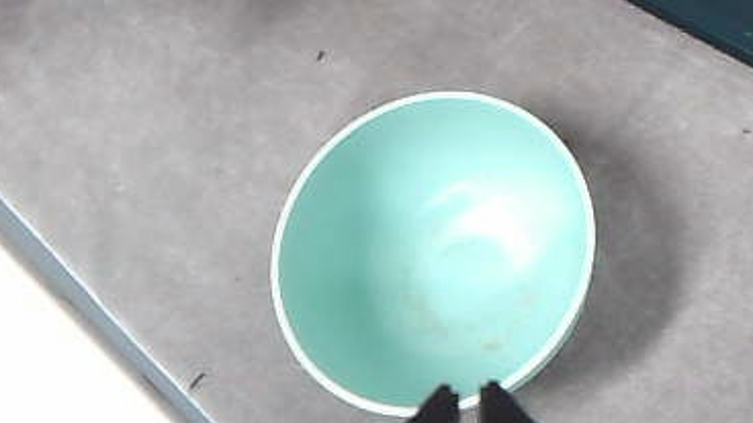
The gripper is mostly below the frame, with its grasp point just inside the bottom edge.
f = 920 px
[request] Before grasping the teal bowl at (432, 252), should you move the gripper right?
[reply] No.
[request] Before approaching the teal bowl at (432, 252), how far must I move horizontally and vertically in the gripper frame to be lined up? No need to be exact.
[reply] 1 centimetre left / 9 centimetres down.
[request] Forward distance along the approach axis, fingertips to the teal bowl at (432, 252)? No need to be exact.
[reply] About 24 centimetres.
